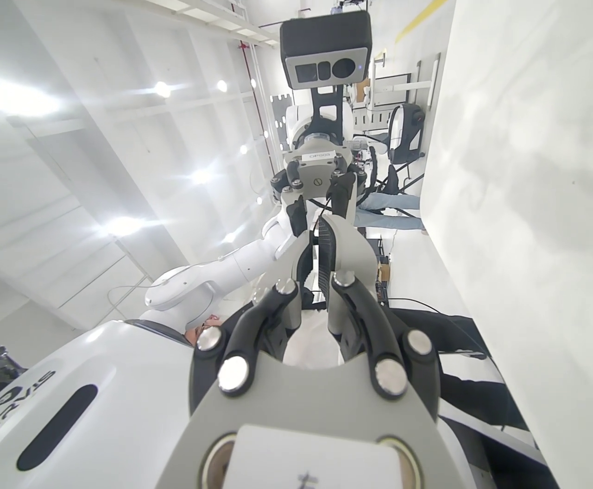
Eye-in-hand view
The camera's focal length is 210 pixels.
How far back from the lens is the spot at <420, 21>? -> 2.66 m
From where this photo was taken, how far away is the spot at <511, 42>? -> 0.19 m
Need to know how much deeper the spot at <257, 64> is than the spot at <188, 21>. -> 1.26 m
